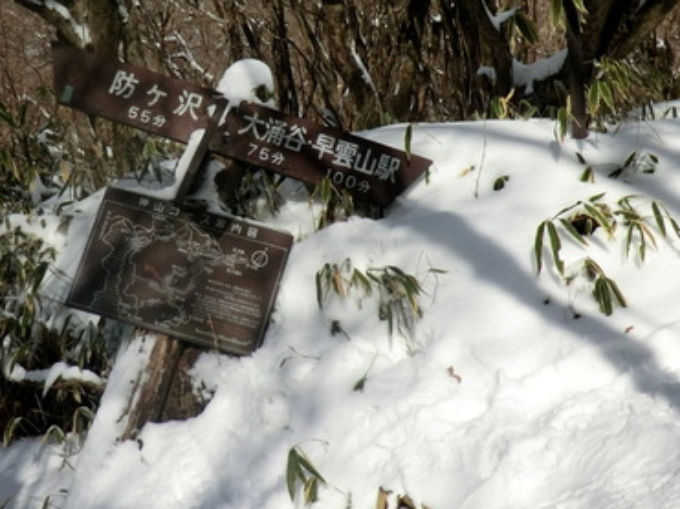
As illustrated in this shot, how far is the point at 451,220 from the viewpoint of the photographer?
11.4ft

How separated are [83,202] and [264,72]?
116 centimetres

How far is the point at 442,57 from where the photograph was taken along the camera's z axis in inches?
237

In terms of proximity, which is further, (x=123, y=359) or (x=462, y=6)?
(x=462, y=6)

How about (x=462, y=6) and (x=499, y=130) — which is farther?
(x=462, y=6)

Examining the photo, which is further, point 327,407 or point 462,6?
point 462,6

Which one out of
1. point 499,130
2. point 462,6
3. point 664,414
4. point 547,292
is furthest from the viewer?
point 462,6

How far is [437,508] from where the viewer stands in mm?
2690

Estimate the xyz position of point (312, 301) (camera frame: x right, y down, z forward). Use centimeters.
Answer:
(-11, 18, 353)

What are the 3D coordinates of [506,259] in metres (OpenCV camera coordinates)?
(0.58, 0.01, 3.25)

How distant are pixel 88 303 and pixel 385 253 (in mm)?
1180

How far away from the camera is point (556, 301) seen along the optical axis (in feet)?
10.1

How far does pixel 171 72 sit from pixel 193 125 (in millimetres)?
3846

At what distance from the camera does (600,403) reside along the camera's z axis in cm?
272

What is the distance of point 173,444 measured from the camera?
3.35m

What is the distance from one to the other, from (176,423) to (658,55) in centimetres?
396

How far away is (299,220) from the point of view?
3.86 m

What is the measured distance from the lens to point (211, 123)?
360cm

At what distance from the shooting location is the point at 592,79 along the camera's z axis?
4.22 metres

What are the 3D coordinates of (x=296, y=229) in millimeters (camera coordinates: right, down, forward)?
(-184, -104, 3834)

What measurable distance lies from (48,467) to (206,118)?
1.63m

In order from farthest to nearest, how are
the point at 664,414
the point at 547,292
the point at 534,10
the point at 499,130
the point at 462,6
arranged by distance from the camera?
the point at 534,10, the point at 462,6, the point at 499,130, the point at 547,292, the point at 664,414

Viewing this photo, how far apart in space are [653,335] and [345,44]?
301cm
